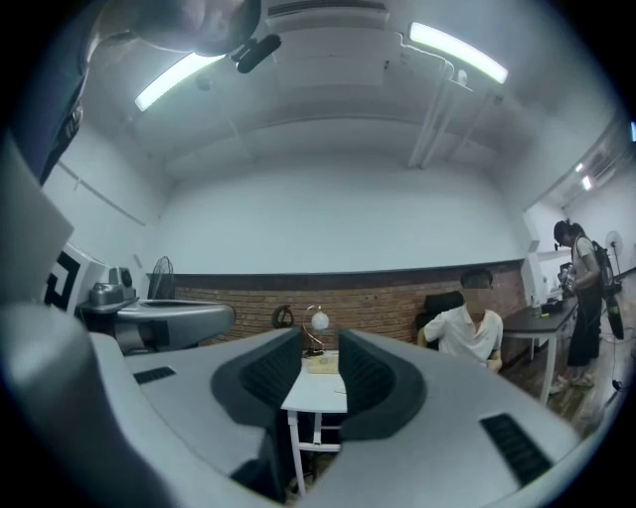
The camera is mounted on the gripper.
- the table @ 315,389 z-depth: 1.9ft
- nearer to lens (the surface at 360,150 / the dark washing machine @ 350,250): no dark washing machine in this image
